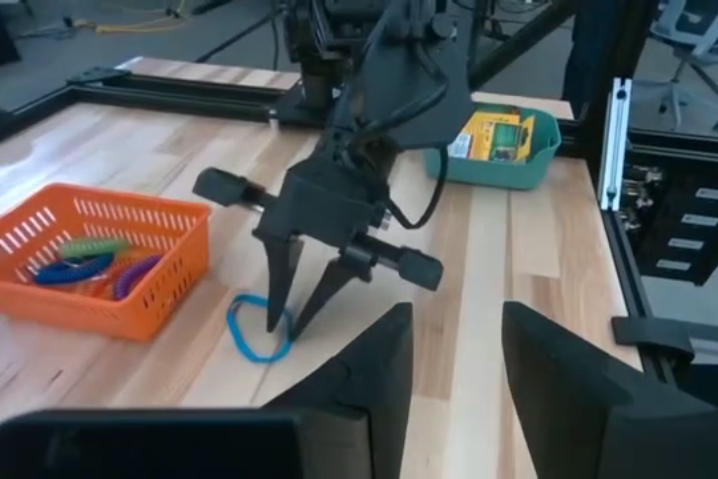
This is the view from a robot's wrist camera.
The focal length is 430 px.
You point straight at the yellow box at <493, 133> after moving 7.1 cm right and 0.4 cm up.
The left/right displacement of the teal tray at <527, 166> relative to the tool tip is 10.3 cm right.
The teal tray at <527, 166> sits 47.6 cm from the camera.
The axial distance from the jaws to the orange tray at <154, 286> is 17.7 cm.
The lateral shift required before the jaws line up with the orange tray at <154, 286> is 20.1 cm left.
